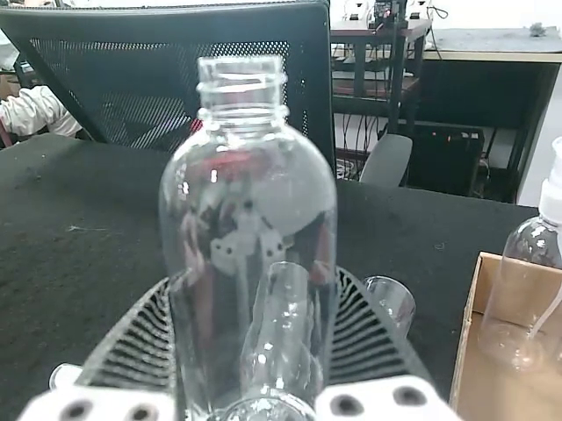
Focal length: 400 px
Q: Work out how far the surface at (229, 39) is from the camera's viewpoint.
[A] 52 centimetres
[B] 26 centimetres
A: A
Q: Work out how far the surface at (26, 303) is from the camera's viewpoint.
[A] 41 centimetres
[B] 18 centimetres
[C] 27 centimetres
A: A
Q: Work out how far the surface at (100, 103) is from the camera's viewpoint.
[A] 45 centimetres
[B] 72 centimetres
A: B
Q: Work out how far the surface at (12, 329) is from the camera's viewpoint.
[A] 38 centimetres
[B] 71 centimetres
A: A
